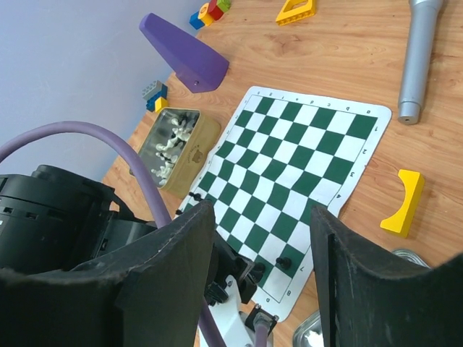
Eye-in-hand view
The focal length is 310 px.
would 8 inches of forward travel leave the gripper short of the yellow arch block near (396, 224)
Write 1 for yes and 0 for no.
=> 0
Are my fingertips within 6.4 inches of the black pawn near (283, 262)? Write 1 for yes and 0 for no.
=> 0
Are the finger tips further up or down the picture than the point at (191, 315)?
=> In the picture, the finger tips appear further up.
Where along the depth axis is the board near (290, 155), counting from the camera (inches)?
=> In camera coordinates, the board near (290, 155) has a depth of 20.4 inches.
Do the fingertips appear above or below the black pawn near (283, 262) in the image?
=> In the image, the fingertips are above the black pawn near (283, 262).
